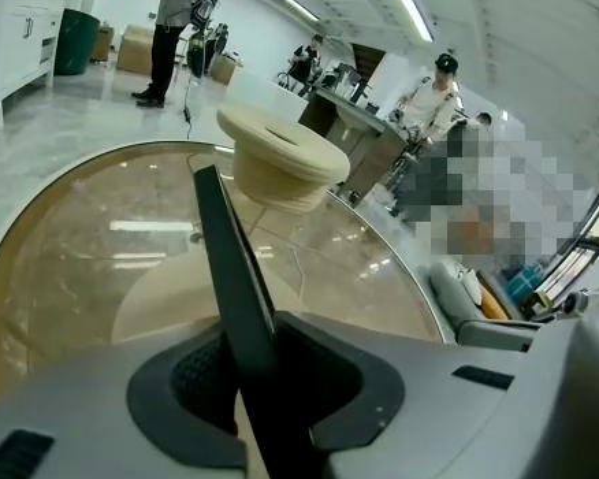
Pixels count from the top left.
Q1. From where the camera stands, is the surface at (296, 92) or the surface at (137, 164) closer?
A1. The surface at (137, 164)

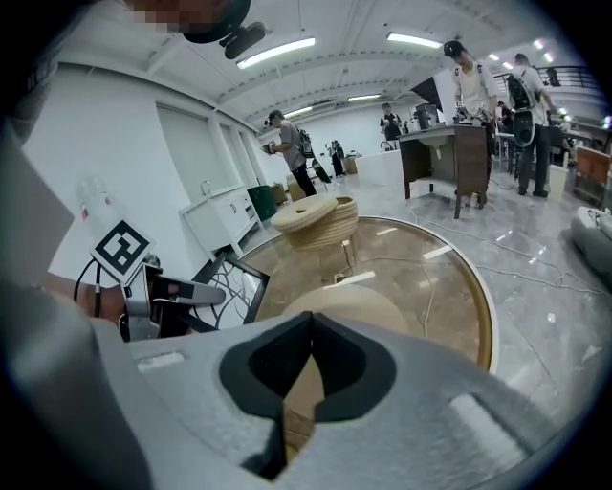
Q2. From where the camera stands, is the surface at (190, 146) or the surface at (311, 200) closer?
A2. The surface at (311, 200)

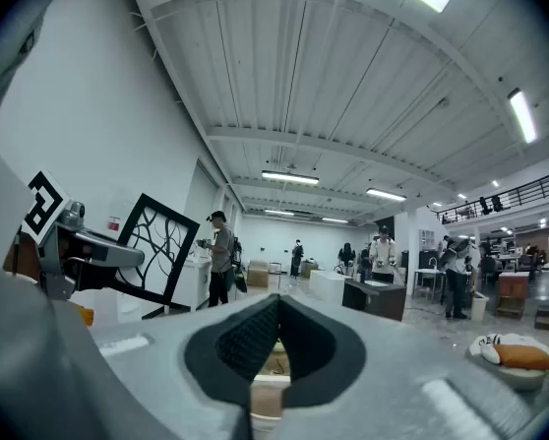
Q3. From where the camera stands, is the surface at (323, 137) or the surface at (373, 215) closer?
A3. The surface at (323, 137)

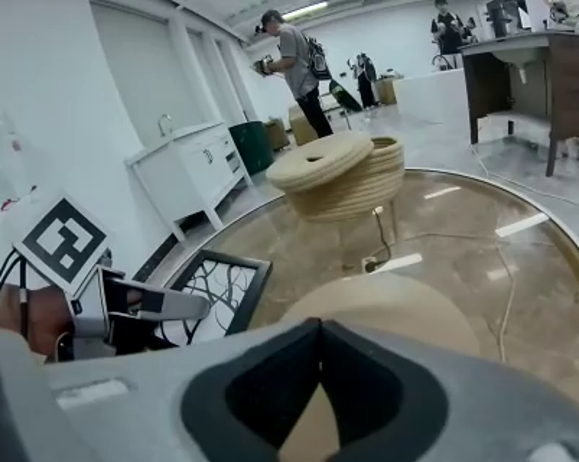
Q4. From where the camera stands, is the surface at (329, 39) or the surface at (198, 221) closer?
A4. The surface at (198, 221)

